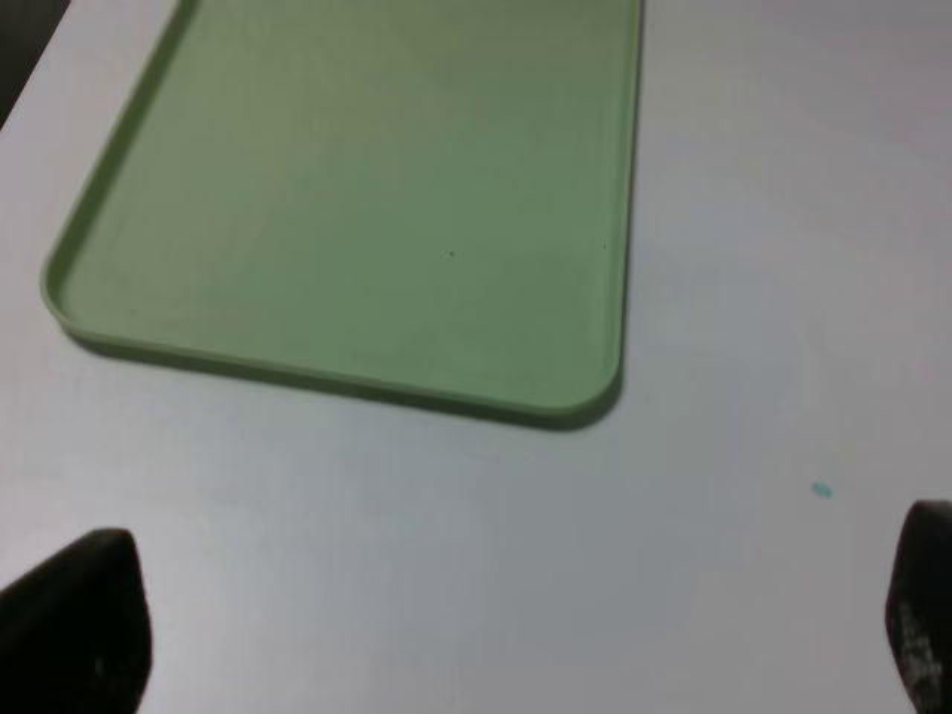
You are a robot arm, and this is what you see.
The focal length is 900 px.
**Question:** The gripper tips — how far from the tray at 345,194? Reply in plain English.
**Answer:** Measured at the fingertips, my distance to the tray at 345,194 is 36.7 centimeters.

